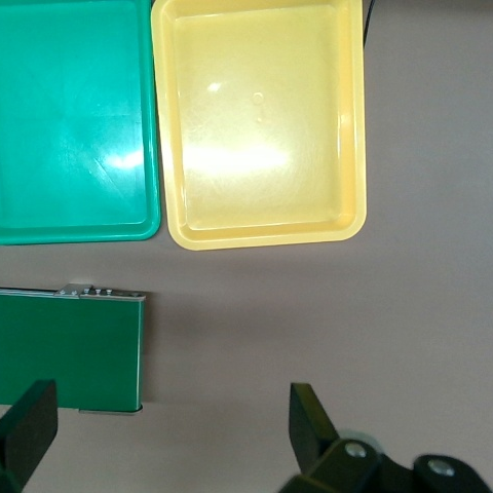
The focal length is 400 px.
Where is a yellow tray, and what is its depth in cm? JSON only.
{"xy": [260, 92], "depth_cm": 53.5}
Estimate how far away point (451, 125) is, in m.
0.540
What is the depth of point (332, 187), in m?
0.551
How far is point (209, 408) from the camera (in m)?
0.595
